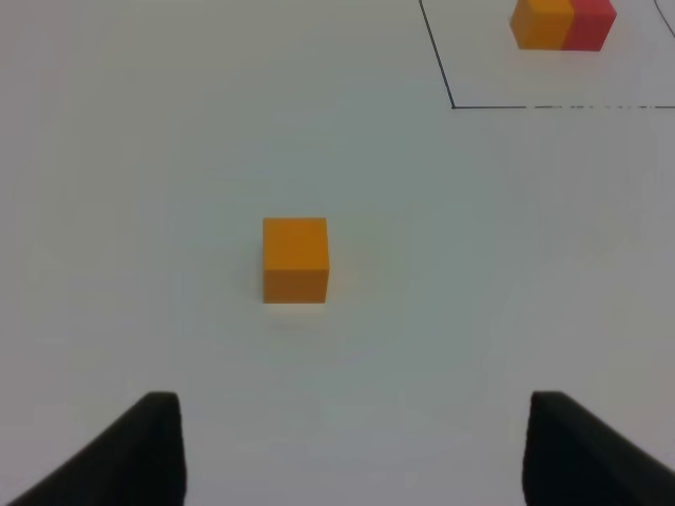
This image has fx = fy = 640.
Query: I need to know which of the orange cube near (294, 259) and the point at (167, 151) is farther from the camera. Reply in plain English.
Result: The more distant is the point at (167, 151).
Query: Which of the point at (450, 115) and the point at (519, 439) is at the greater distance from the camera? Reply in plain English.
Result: Probably the point at (450, 115).
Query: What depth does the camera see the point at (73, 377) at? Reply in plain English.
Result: Roughly 35.7 centimeters.
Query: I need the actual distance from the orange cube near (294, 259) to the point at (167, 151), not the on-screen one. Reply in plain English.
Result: Roughly 15.5 centimeters in a straight line.
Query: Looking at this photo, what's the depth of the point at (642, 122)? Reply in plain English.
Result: Estimated at 54.1 centimeters.
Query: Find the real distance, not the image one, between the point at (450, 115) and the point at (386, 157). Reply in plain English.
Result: 7.7 centimeters
